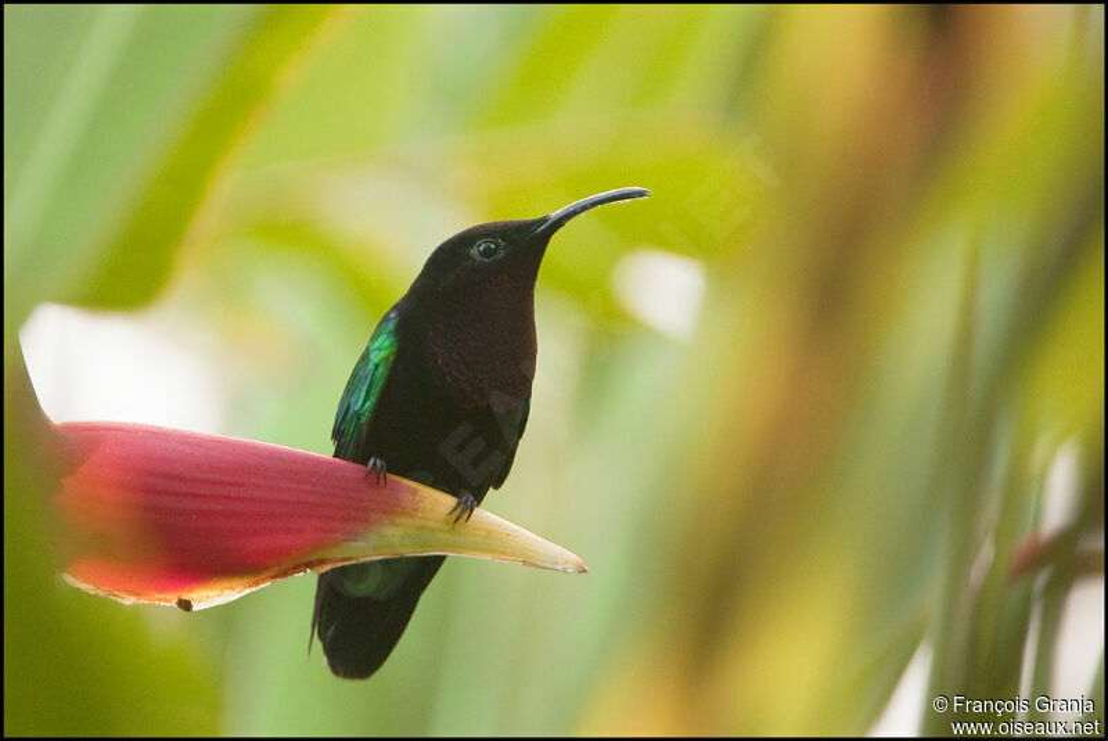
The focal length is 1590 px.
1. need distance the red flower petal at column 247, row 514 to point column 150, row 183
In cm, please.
14.5
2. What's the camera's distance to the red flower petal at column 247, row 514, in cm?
32.2
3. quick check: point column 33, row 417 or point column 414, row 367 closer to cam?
point column 33, row 417
